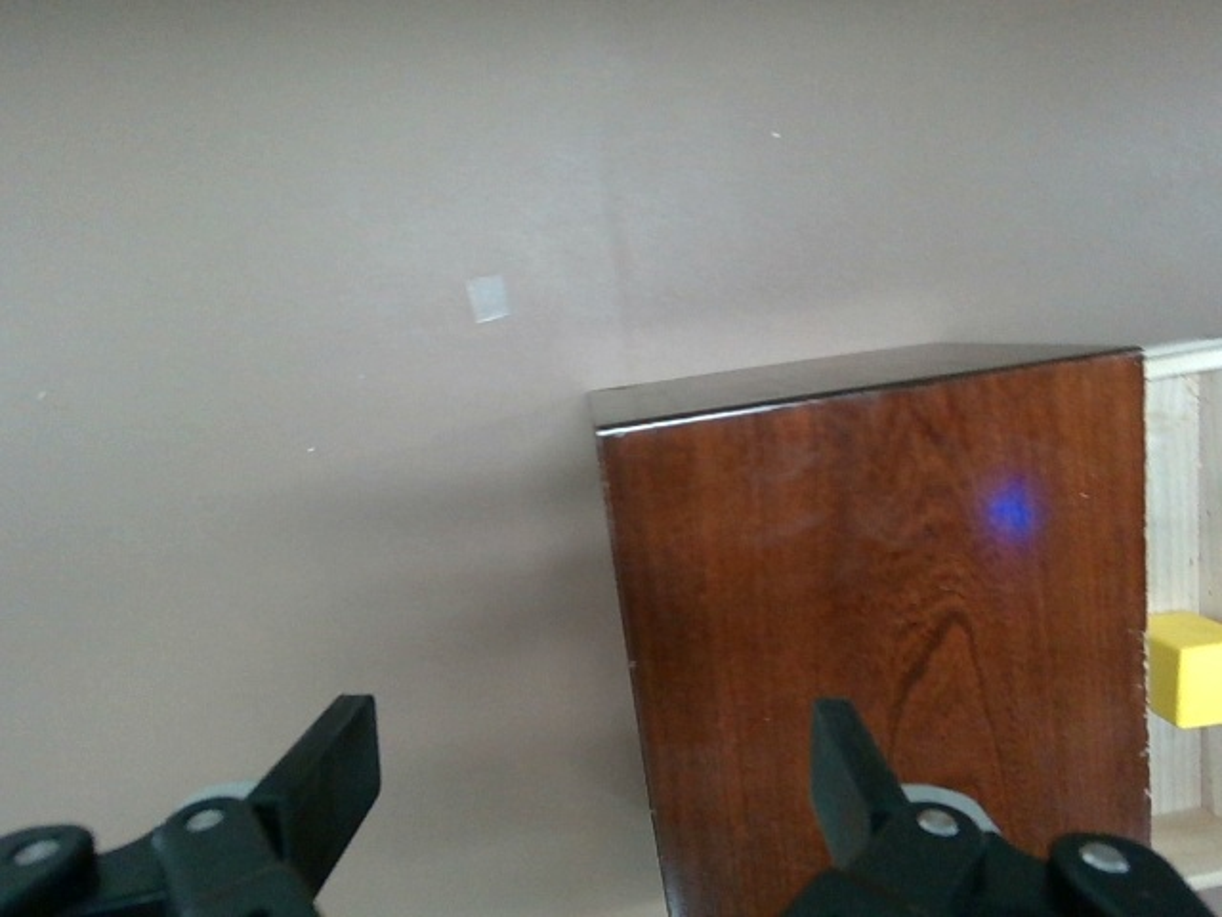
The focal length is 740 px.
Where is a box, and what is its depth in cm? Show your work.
Location: (881, 612)
Edge pixels: (628, 661), (1146, 588)
Apparent size = √((1146 − 628)² + (661 − 588)²) = 523 px
Physical size ≈ 25.6 cm
Depth = focal length × physical size ÷ apparent size = 740 × 25.6 ÷ 523 = 36.2 cm
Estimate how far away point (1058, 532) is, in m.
0.35
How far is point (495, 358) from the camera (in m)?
0.53
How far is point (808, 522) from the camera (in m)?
0.34
